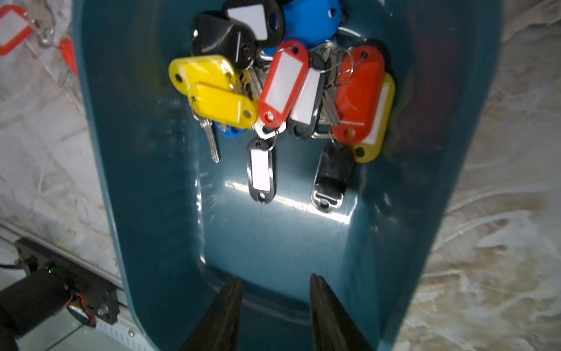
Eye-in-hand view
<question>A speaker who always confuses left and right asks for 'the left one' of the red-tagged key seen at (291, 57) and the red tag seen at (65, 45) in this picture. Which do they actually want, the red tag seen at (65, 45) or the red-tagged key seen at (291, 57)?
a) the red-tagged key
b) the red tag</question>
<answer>a) the red-tagged key</answer>
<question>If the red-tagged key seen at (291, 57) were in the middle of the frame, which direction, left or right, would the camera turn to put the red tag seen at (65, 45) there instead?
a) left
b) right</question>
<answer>a) left</answer>
